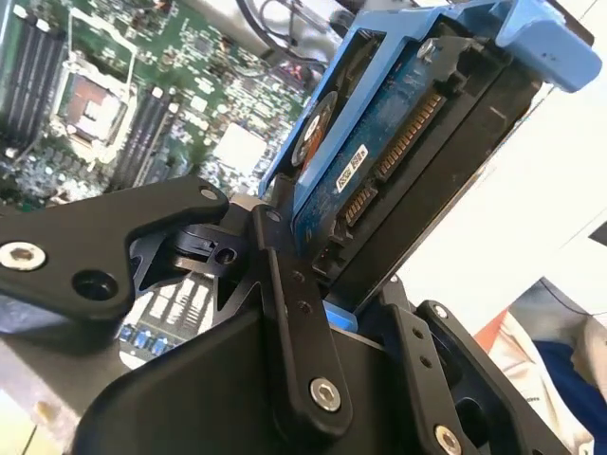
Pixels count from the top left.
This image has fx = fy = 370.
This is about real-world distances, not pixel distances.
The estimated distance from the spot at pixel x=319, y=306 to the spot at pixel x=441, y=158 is 5 cm.
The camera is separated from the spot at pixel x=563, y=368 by 93 cm.
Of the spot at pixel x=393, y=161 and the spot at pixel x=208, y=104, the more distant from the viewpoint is the spot at pixel x=208, y=104.
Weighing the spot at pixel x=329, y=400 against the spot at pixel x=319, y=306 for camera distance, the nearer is the spot at pixel x=329, y=400.
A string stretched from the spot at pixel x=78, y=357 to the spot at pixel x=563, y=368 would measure 115 cm.
